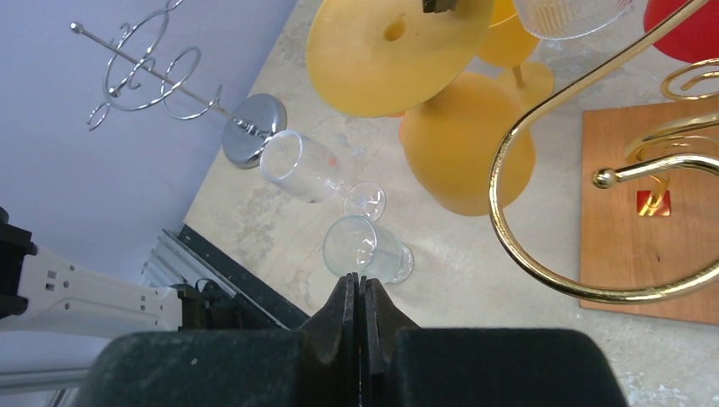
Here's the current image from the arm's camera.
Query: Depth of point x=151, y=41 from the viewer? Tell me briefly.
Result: Depth: 613 millimetres.
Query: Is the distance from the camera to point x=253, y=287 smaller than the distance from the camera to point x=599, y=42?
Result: no
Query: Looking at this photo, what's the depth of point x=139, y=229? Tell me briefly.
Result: Estimated at 701 millimetres.
